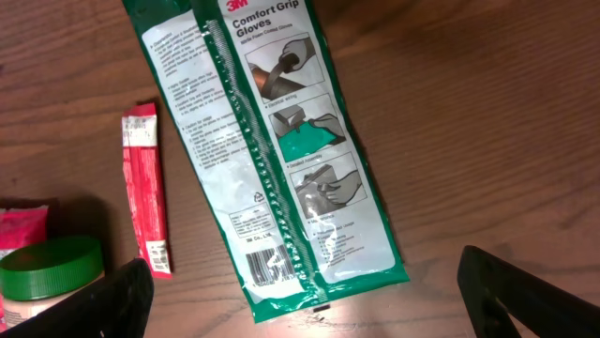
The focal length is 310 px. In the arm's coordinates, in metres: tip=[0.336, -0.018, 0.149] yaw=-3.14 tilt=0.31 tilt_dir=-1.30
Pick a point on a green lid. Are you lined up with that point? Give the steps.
Green lid: at (47, 268)
Spot straight below the gripper: (313, 188)
Offset right in the image ~ -0.197 m
Offset up in the image ~ -0.059 m
Image right, in the arm's axes = (cos(yaw), sin(yaw)) = (cos(-3.14), sin(-3.14)) = (-1.000, -0.002)
Image up, in the arm's axes = (-sin(yaw), cos(yaw)) = (0.002, -1.000)
Move = offset right * image right + offset up * image up = -0.197 * (-1.000, -0.002) + (-0.059) * (0.002, -1.000) = (0.197, 0.059) m
Goal = tip + move = (0.336, -0.018) + (0.197, 0.059) = (0.533, 0.041) m
Length of the move = sqrt(0.197**2 + 0.059**2) = 0.206 m
Lined up (within 0.02 m)? 0.206 >= 0.02, so no
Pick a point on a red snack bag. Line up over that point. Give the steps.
Red snack bag: at (141, 121)
Spot straight below the gripper: (313, 188)
Offset right in the image ~ -0.141 m
Offset up in the image ~ 0.051 m
Image right, in the arm's axes = (cos(yaw), sin(yaw)) = (cos(-3.14), sin(-3.14)) = (-1.000, -0.002)
Image up, in the arm's axes = (-sin(yaw), cos(yaw)) = (0.002, -1.000)
Move = offset right * image right + offset up * image up = -0.141 * (-1.000, -0.002) + 0.051 * (0.002, -1.000) = (0.141, -0.051) m
Goal = tip + move = (0.336, -0.018) + (0.141, -0.051) = (0.477, -0.069) m
Length of the move = sqrt(0.141**2 + (-0.051)**2) = 0.150 m
Lined up before the move (within 0.02 m)? 0.150 >= 0.02, so no
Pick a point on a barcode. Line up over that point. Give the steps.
Barcode: at (269, 263)
Spot straight below the gripper: (313, 188)
Offset right in the image ~ -0.036 m
Offset up in the image ~ -0.065 m
Image right, in the arm's axes = (cos(yaw), sin(yaw)) = (cos(-3.14), sin(-3.14)) = (-1.000, -0.002)
Image up, in the arm's axes = (-sin(yaw), cos(yaw)) = (0.002, -1.000)
Move = offset right * image right + offset up * image up = -0.036 * (-1.000, -0.002) + (-0.065) * (0.002, -1.000) = (0.036, 0.065) m
Goal = tip + move = (0.336, -0.018) + (0.036, 0.065) = (0.372, 0.047) m
Length of the move = sqrt(0.036**2 + 0.065**2) = 0.074 m
Lined up before the move (within 0.02 m)? 0.074 >= 0.02, so no
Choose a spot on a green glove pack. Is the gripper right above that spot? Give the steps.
Green glove pack: at (236, 53)
Spot straight below the gripper: (313, 188)
Offset right in the image ~ -0.059 m
Offset up in the image ~ 0.101 m
Image right, in the arm's axes = (cos(yaw), sin(yaw)) = (cos(-3.14), sin(-3.14)) = (-1.000, -0.002)
Image up, in the arm's axes = (-sin(yaw), cos(yaw)) = (0.002, -1.000)
Move = offset right * image right + offset up * image up = -0.059 * (-1.000, -0.002) + 0.101 * (0.002, -1.000) = (0.059, -0.101) m
Goal = tip + move = (0.336, -0.018) + (0.059, -0.101) = (0.395, -0.119) m
Length of the move = sqrt(0.059**2 + (-0.101)**2) = 0.117 m
Lined up (within 0.02 m)? 0.117 >= 0.02, so no
